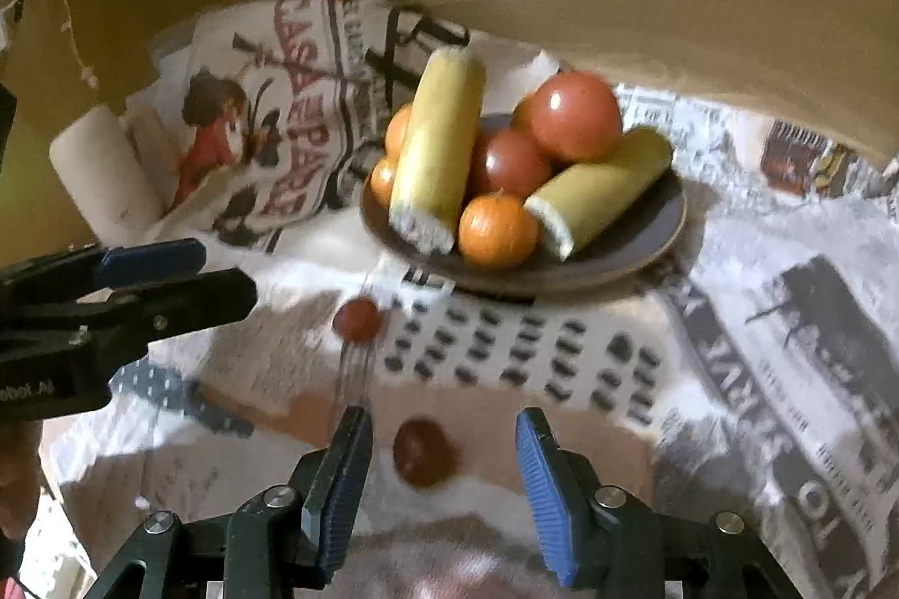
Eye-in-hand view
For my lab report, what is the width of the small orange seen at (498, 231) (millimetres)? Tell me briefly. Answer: Maybe 36mm.
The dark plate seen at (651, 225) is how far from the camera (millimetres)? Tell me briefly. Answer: Maybe 196mm.
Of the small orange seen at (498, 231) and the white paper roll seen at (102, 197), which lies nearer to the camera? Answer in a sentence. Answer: The small orange is the nearer one.
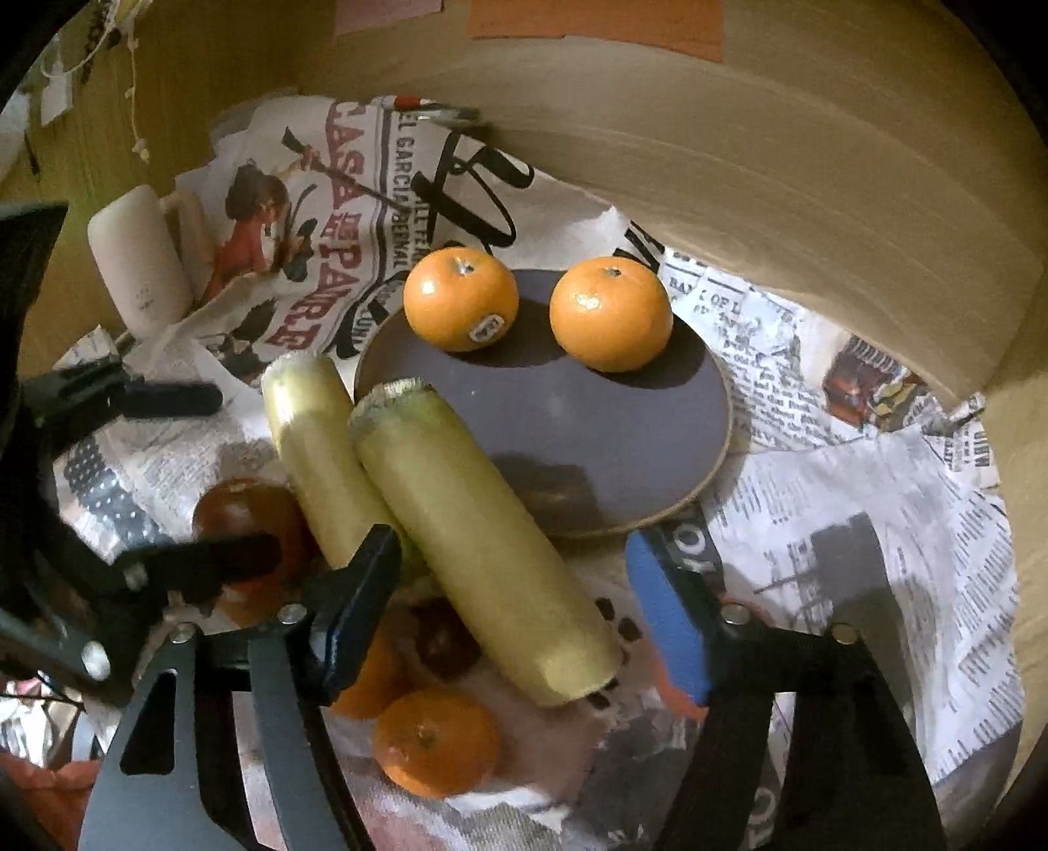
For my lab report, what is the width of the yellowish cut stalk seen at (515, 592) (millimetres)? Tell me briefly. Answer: Maybe 33mm.
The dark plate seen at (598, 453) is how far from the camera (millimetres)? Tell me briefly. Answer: Maybe 184mm.
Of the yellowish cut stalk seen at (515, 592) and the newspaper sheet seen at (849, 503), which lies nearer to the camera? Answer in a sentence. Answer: The yellowish cut stalk is the nearer one.
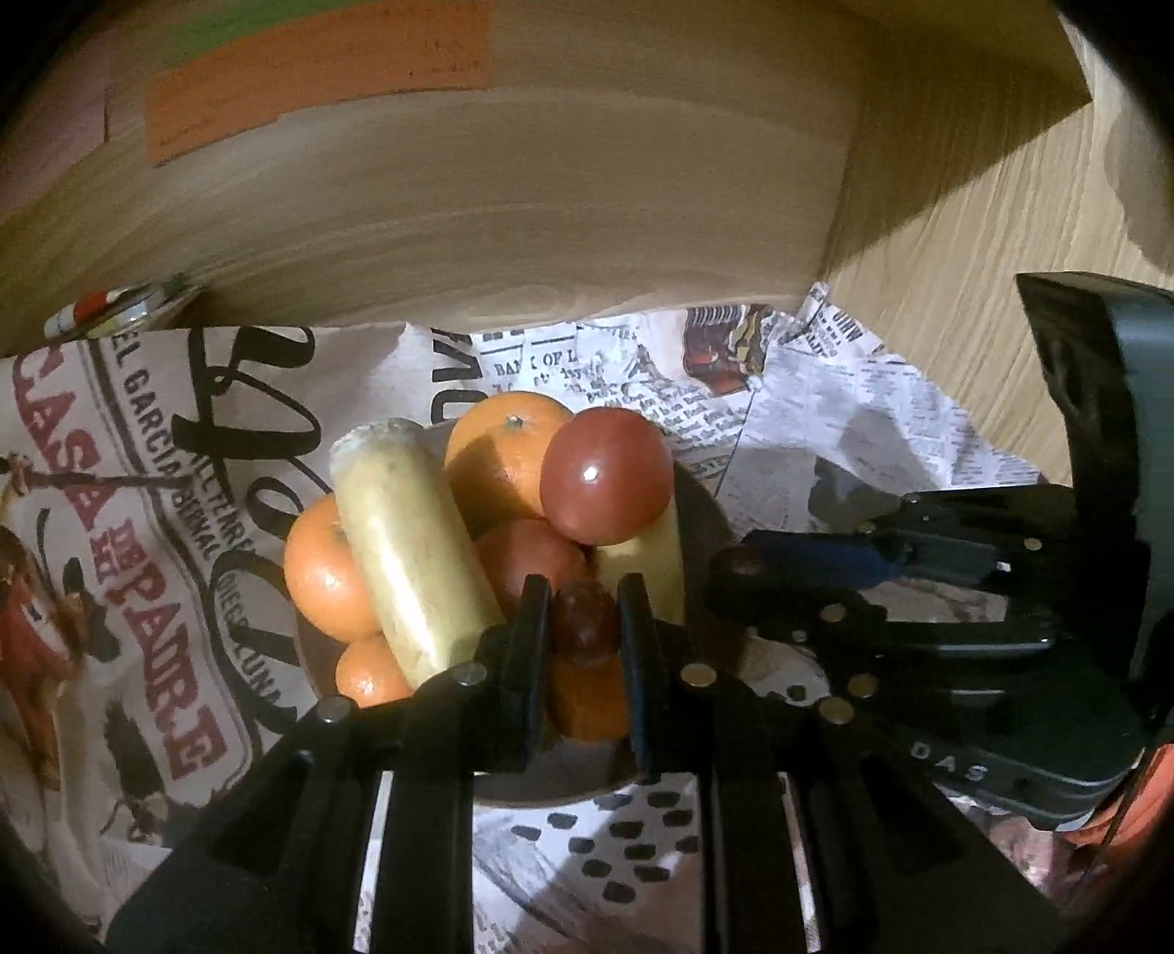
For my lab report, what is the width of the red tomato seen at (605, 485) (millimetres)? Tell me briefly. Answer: Maybe 44mm.
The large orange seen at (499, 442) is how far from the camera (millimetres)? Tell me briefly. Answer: Maybe 177mm.
